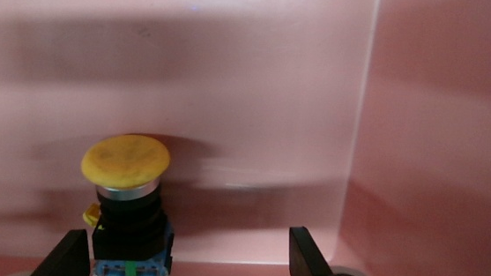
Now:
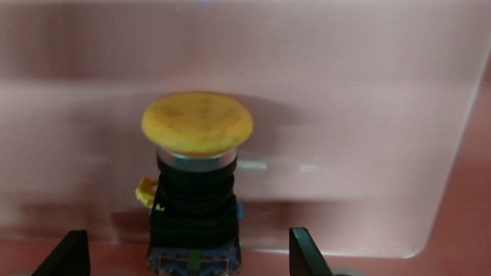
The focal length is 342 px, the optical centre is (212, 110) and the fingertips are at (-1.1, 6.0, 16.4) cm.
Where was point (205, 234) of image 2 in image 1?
[138, 246]
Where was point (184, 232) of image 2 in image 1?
[121, 245]
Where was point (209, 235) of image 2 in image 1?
[140, 249]
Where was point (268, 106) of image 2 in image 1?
[188, 142]
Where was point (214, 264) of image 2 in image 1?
[147, 272]
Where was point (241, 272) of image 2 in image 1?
out of view
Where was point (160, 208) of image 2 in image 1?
[101, 228]
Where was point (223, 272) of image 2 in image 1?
out of view
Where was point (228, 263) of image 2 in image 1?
[158, 271]
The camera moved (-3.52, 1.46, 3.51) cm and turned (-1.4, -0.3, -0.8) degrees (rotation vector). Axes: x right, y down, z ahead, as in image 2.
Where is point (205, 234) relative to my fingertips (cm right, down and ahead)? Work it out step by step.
Same point in image 1: (138, 246)
Lens distortion: small
Corrected for the turn = (138, 246) rotated by (1.4, 0.3, 0.8) degrees = (139, 235)
Disparity in x = 139 - 205 = -66 px
Pixels from centre = 139 - 212 = -73 px
Depth = (focal length * move right - pixels from centre * move ahead) / disparity = (342 * (-3.52) - (-73) * 3.51) / (-66) = (-1203.84 - (-256.23)) / (-66) = -947.61 / (-66) = 14.4 cm
Right of the camera = (x - centre x) * depth / focal length = (205 - 212) * 14.4 / 342 = -0.3 cm
Down from the camera = (y - centre y) * depth / focal length = (234 - 110) * 14.4 / 342 = 5.2 cm
Offset = (right, down, depth) - fingertips = (-0.3, 5.2, 14.4) - (-1.1, 6.0, 16.4) = (0.8, -0.8, -2.0) cm
If I closed now, would that point be between the fingertips? maybe
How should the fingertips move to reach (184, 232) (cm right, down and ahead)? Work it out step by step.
Same point in image 1: (121, 245)
Lens distortion: small
Corrected for the turn = (121, 245) rotated by (1.4, 0.3, 0.8) degrees = (122, 234)
Disparity in x = 122 - 184 = -62 px
Pixels from centre = 122 - 212 = -90 px
Depth = (focal length * move right - pixels from centre * move ahead) / disparity = (342 * (-3.52) - (-90) * 3.51) / (-62) = (-1203.84 - (-315.9)) / (-62) = -887.94 / (-62) = 14.3 cm
Right of the camera = (x - centre x) * depth / focal length = (184 - 212) * 14.3 / 342 = -1.2 cm
Down from the camera = (y - centre y) * depth / focal length = (232 - 110) * 14.3 / 342 = 5.1 cm
Offset = (right, down, depth) - fingertips = (-1.2, 5.1, 14.3) - (-1.1, 6.0, 16.4) = (-0.1, -0.9, -2.1) cm
If I closed now, would that point be between the fingertips? maybe
